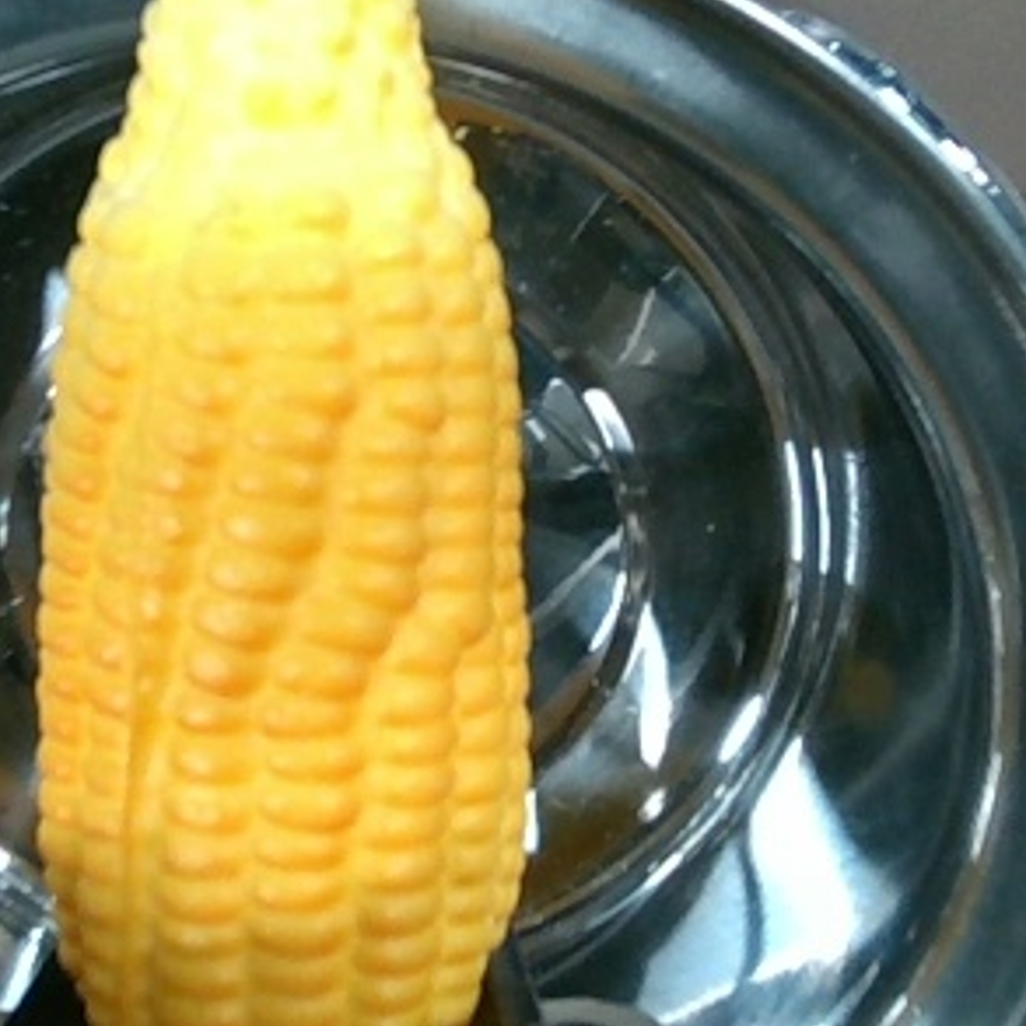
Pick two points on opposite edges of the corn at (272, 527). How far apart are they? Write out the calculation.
True size ~ 4.0 cm
Edges: (43, 527), (520, 527)
Size in pixels = 520 - 43 = 477 px
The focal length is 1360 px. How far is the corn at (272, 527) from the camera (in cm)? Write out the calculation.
Depth = focal length * true size / size in pixels = 1360 * 4.0 / 477 = 11.4 cm
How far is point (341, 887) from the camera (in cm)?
11.1
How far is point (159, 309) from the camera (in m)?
0.10
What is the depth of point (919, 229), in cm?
15.9
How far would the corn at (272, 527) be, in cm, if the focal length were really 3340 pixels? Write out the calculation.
Depth = focal length * true size / size in pixels = 3340 * 4.0 / 477 = 28.0 cm
